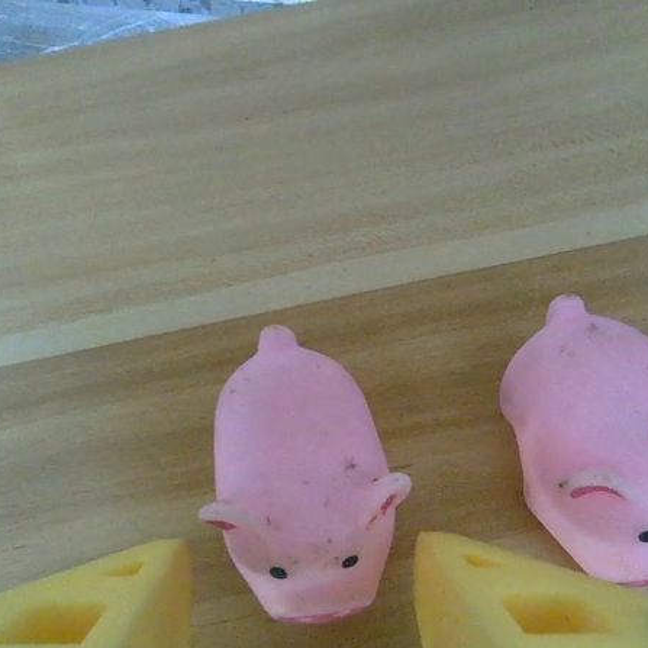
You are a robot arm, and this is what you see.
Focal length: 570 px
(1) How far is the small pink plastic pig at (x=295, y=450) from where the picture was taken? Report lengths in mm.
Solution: 92 millimetres
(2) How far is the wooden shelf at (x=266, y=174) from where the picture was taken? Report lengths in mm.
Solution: 155 millimetres
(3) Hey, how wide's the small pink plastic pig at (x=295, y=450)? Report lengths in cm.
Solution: 3.0 centimetres
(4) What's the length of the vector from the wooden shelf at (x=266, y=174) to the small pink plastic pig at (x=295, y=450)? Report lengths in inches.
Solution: 3.6 inches
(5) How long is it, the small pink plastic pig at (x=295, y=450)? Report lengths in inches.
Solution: 1.7 inches
